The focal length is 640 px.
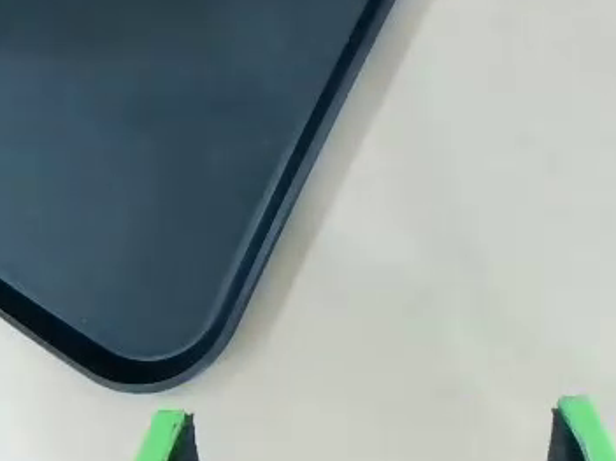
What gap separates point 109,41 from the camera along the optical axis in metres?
0.31

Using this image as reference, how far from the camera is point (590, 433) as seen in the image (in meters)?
0.11

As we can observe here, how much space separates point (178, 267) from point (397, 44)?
0.479 ft

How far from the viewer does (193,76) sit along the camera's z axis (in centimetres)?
30.1

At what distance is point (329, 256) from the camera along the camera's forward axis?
0.29 m

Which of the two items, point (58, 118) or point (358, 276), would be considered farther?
point (58, 118)

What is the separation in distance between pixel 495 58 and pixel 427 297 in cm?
11.2

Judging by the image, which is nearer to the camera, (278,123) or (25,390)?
(278,123)

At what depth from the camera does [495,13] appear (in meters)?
0.27

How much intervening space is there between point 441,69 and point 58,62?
0.659ft

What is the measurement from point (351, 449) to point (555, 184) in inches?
5.97

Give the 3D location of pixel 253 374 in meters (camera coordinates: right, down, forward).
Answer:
(-0.026, 0.067, 0.292)

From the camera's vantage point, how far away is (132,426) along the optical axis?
1.004ft

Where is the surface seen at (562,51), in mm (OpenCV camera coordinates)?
(114, -82, 265)

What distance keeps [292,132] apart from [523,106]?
0.346ft

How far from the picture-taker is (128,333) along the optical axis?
0.996 ft

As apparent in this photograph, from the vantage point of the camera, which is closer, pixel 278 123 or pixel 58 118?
pixel 278 123

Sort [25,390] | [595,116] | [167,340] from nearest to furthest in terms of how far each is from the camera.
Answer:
[595,116]
[167,340]
[25,390]

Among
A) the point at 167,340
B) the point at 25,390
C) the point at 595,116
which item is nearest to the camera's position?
the point at 595,116

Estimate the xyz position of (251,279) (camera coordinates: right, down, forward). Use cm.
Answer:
(-2.5, 2.2, 28.3)

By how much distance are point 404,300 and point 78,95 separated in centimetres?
19.7

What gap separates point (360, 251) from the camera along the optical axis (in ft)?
0.93

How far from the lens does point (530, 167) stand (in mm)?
267
